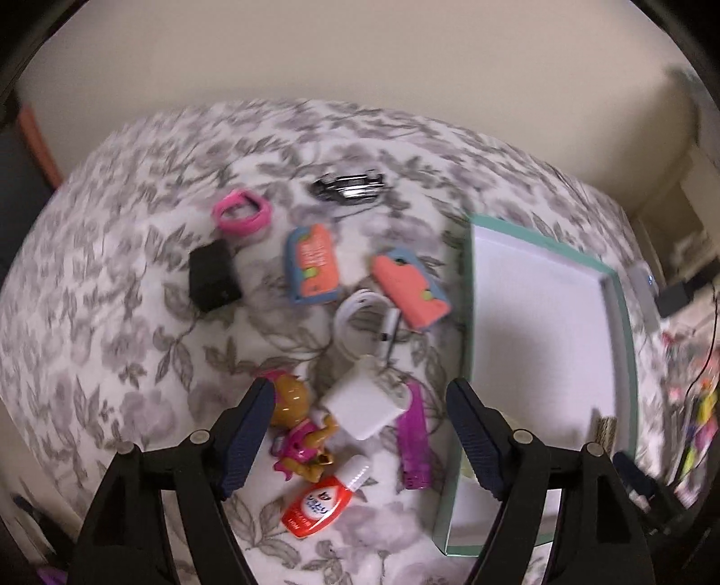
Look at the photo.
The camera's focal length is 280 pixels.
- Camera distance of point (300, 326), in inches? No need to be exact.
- 9 in
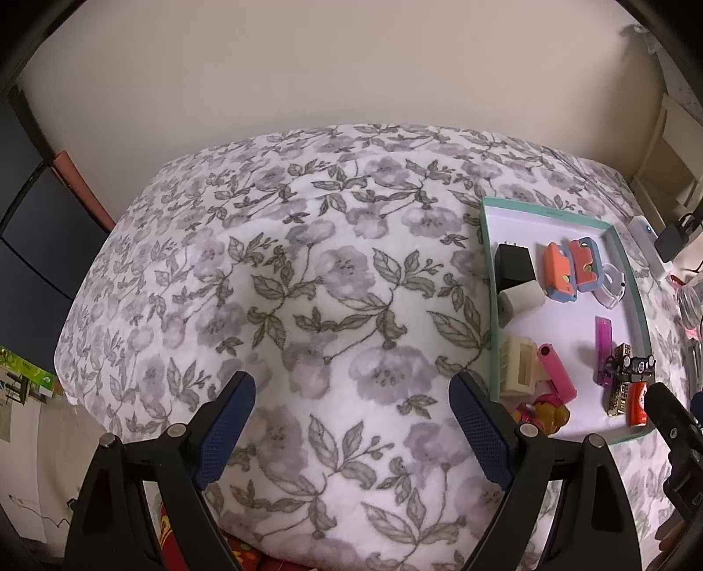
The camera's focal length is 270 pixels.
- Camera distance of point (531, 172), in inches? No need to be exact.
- 14 in
